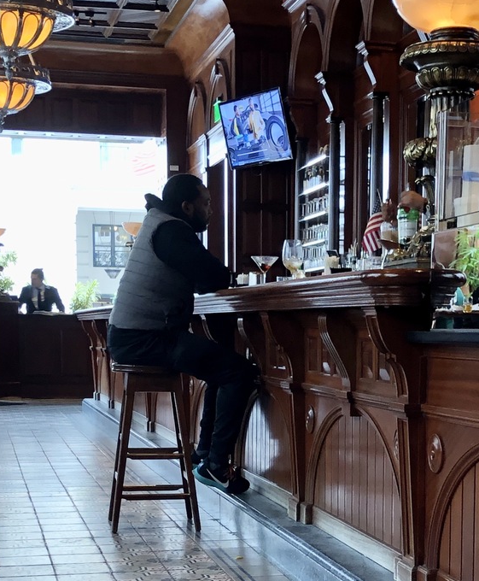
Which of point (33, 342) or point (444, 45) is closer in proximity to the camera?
point (444, 45)

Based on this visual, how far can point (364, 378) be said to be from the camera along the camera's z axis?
10.00 feet

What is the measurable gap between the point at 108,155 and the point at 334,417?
77.9 feet

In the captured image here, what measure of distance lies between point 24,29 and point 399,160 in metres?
2.82

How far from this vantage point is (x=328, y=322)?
10.1 feet

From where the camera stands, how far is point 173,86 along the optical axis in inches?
451

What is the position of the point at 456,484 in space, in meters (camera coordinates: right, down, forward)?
(0.60, 0.54, 2.48)

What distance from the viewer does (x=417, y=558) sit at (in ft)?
8.54

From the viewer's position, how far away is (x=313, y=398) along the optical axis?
353 cm

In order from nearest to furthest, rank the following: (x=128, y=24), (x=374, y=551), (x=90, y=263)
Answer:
(x=374, y=551), (x=128, y=24), (x=90, y=263)

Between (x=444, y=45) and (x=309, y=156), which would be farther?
(x=309, y=156)

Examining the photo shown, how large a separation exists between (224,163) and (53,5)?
430 centimetres

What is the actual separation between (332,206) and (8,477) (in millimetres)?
3525

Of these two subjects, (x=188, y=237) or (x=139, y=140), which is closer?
(x=188, y=237)

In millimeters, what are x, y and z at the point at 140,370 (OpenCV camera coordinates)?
(-451, 364, 4072)

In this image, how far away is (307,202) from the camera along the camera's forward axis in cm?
856

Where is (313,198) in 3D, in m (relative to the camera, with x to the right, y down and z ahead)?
(0.70, -0.86, 8.45)

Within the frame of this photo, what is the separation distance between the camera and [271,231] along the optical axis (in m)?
9.16

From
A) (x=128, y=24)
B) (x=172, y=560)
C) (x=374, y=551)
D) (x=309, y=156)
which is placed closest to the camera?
(x=374, y=551)

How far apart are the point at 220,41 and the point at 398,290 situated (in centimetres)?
758

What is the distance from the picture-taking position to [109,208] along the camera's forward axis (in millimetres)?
24110

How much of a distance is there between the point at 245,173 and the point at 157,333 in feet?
17.3

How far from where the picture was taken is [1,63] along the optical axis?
814 cm
